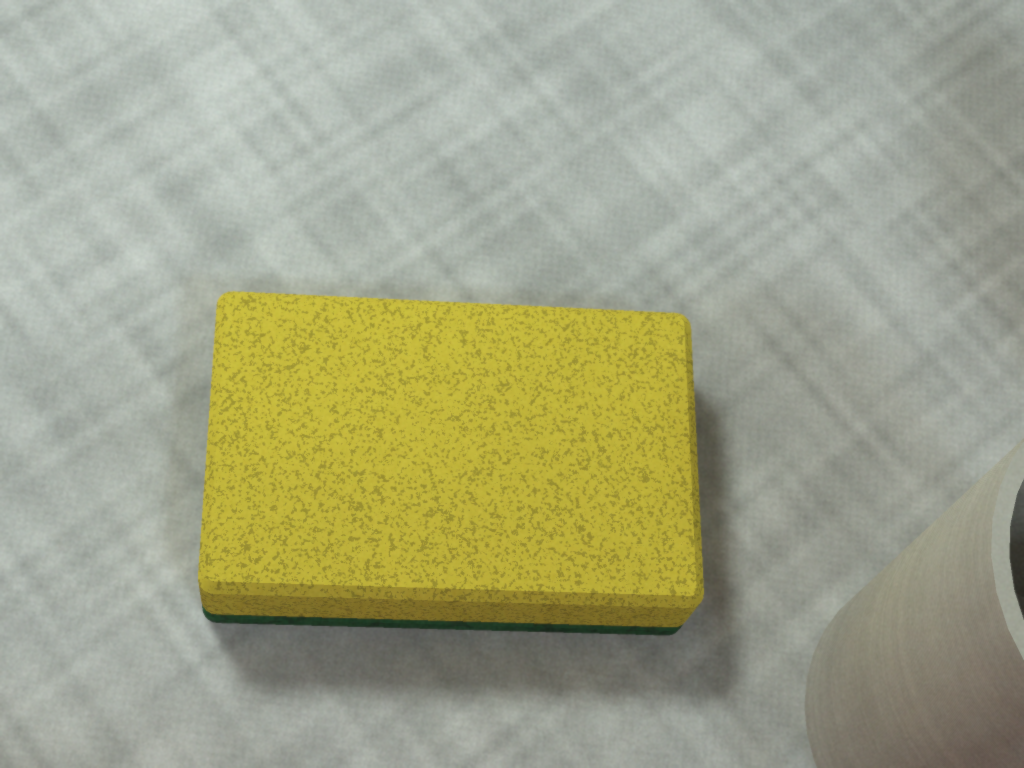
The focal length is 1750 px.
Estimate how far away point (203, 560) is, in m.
0.352
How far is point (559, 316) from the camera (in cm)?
38.1
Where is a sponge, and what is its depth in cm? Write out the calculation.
Position in the image: (450, 467)
Endpoints: (206, 456), (697, 470)
Apparent span = √((697 - 206)² + (470 - 456)²) = 491 px
Physical span ≈ 10.3 cm
Depth = focal length × physical span / apparent span = 1750 × 10.3 / 491 = 36.7 cm
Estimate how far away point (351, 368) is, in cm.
37.1
